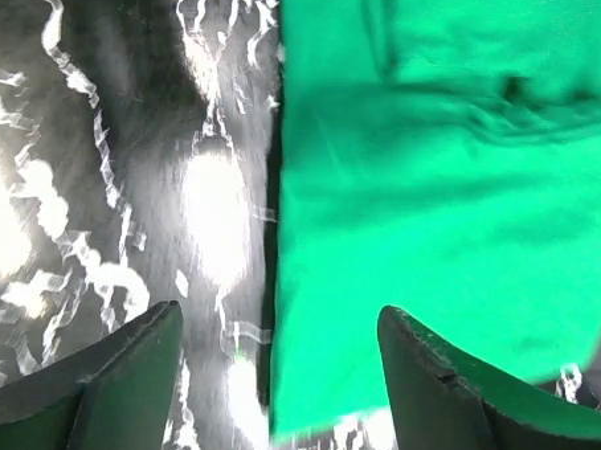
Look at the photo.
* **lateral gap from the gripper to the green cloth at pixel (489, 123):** right: 8.7 centimetres
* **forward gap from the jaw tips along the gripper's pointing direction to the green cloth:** 10.1 centimetres
